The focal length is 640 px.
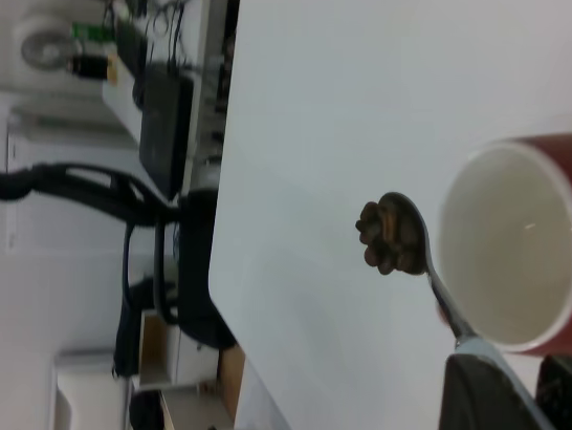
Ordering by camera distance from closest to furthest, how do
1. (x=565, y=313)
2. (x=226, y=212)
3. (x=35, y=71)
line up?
(x=565, y=313)
(x=226, y=212)
(x=35, y=71)

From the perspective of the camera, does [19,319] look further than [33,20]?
Yes

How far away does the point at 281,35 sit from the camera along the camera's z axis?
2.163 feet

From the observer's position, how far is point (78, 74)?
233.4cm

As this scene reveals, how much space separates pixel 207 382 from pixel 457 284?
8.589ft

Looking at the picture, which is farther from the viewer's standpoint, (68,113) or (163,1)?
(68,113)

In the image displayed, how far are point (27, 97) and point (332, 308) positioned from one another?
236.8 centimetres

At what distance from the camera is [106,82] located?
7.862 feet

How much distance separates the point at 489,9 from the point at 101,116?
8.264 feet

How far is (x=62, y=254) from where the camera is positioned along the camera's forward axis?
2.81 m

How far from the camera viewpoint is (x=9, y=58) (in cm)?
251.4

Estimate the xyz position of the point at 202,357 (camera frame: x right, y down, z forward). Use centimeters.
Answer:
(-35.6, 60.8, 270.6)

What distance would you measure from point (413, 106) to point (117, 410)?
2.87 meters

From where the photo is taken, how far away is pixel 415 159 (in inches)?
17.29

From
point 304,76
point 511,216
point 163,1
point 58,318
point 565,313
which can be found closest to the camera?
point 565,313

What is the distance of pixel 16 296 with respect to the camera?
279.3 cm

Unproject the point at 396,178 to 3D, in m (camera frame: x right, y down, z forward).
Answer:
(0.079, -0.026, 0.460)

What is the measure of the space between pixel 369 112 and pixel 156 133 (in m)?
0.98

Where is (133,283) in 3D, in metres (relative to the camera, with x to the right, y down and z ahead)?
(-0.660, 0.298, 2.736)

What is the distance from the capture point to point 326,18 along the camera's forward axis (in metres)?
0.56

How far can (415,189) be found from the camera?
43.9cm

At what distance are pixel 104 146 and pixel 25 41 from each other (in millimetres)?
485

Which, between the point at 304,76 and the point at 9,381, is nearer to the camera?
the point at 304,76
